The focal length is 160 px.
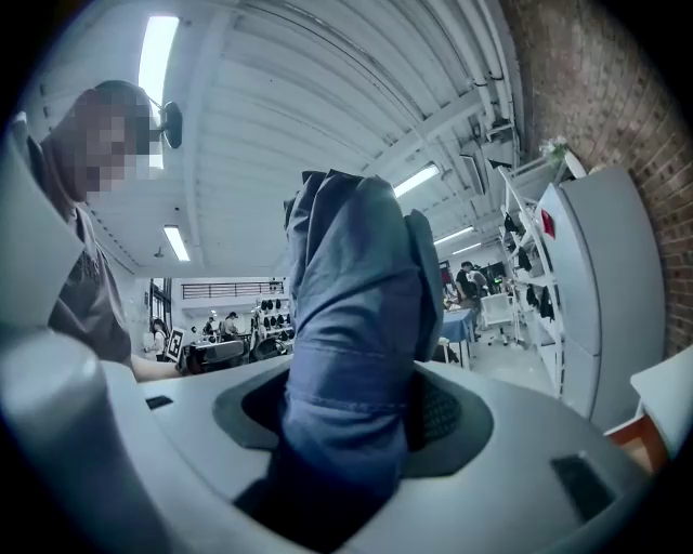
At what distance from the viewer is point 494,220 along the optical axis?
359.8cm

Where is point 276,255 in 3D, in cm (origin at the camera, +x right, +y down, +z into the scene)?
(-189.0, -53.3, 401.0)

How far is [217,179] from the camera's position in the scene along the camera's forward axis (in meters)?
1.45

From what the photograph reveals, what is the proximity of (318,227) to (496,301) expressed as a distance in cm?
322.2

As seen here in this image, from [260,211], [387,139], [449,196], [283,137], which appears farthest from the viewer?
[449,196]

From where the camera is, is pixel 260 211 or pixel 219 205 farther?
pixel 260 211

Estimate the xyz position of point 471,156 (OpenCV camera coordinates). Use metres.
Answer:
(1.476, -1.456, 1.427)

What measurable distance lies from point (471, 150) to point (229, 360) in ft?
8.78

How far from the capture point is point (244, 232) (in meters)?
2.66

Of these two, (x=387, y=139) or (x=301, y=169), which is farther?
(x=301, y=169)

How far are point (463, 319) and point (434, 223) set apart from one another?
3.10m

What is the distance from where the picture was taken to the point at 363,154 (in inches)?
66.25

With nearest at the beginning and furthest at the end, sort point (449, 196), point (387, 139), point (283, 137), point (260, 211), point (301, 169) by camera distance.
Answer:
point (283, 137)
point (387, 139)
point (301, 169)
point (260, 211)
point (449, 196)

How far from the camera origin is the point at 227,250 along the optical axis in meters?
3.09

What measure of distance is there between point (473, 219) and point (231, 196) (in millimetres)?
5717

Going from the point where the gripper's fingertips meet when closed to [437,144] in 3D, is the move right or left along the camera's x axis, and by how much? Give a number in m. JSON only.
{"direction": "right", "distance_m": 1.138}

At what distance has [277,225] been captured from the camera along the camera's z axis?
277.8cm

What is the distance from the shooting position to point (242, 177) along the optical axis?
158.1cm

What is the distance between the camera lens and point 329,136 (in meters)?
1.38

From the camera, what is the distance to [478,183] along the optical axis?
1.95 metres

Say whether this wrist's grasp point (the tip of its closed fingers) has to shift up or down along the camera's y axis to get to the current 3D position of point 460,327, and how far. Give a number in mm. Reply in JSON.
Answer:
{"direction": "down", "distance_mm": 560}

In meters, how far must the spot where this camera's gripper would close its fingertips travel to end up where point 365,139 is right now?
2.09

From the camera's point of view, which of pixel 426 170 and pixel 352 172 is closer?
pixel 426 170

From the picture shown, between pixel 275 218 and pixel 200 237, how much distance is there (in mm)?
1500

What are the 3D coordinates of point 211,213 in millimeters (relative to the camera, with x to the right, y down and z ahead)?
(-2073, -946, 1935)

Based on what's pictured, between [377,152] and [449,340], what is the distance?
97.95 inches

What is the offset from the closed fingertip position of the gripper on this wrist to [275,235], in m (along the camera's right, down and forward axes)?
(-1.481, -0.882, 2.963)
